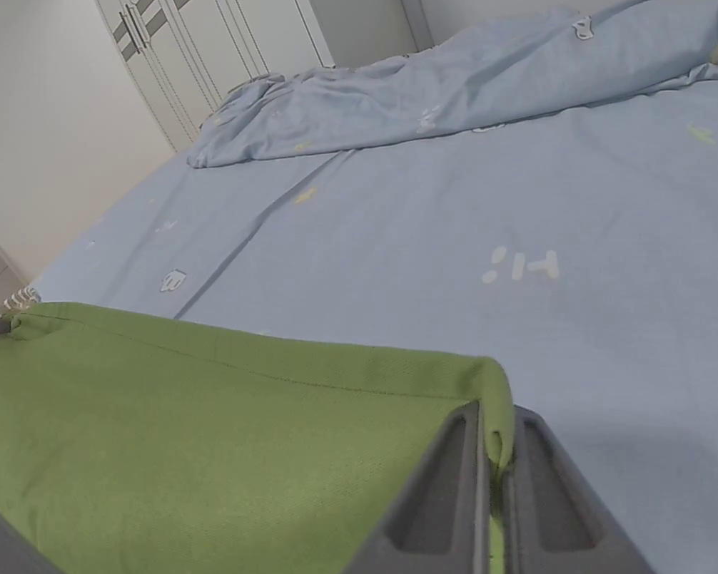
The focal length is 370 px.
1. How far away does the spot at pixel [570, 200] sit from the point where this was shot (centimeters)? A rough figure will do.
About 24 centimeters.
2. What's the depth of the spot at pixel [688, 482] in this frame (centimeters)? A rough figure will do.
About 10 centimeters.
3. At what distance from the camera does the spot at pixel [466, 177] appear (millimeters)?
About 323 millimeters.
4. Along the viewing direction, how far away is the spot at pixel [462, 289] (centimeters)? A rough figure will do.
About 23 centimeters.
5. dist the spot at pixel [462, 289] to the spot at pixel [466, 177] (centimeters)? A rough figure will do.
About 14 centimeters.
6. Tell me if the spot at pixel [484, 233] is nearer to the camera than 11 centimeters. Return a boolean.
False
